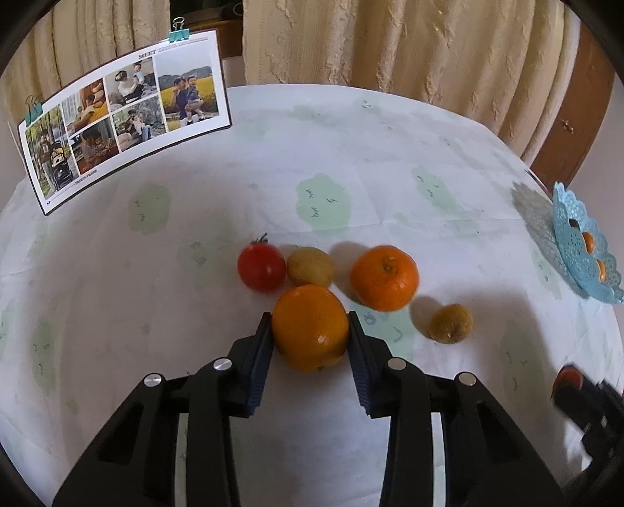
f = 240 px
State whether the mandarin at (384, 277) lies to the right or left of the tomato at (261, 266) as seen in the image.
Right.
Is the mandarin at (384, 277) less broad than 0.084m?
Yes.
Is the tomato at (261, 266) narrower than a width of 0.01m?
No.
